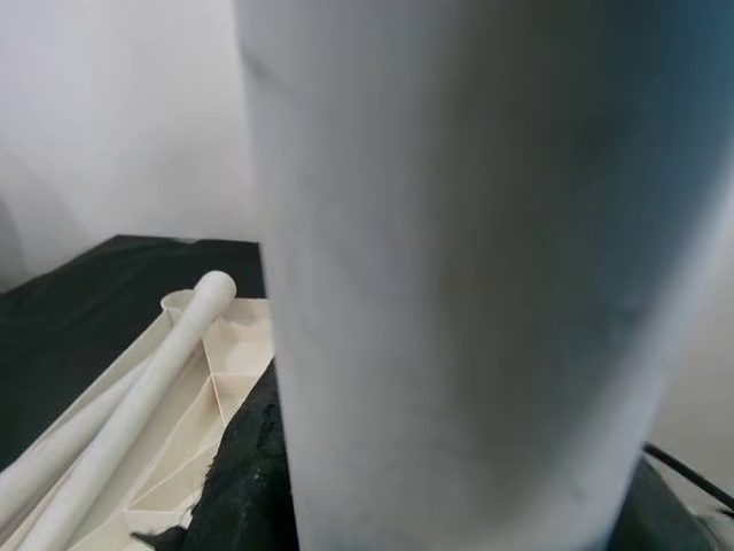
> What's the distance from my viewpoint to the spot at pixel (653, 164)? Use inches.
2
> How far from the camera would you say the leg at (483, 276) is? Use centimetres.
5
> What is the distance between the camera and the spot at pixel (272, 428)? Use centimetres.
7
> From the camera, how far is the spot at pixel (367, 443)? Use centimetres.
6
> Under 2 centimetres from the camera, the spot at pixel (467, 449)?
no
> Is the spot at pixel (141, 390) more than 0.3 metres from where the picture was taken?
yes
